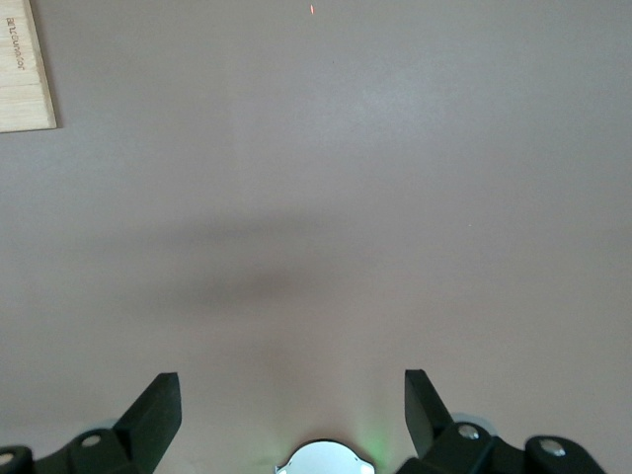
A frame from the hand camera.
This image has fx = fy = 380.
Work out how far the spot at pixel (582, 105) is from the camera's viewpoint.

58.3cm

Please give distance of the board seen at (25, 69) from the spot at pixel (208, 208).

33.4cm

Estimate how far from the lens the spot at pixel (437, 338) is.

67.0cm

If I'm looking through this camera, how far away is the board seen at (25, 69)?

56.5cm

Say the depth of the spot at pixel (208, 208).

62.5cm

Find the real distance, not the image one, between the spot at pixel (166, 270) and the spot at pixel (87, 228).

14.6cm

